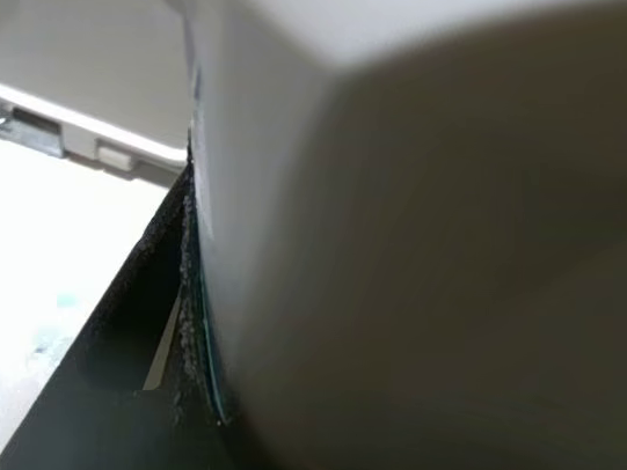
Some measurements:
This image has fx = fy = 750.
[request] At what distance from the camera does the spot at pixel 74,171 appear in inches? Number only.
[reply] 17.0
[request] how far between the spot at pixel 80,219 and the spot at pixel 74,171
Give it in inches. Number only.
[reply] 1.2
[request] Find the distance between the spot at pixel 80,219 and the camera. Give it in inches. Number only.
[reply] 16.7
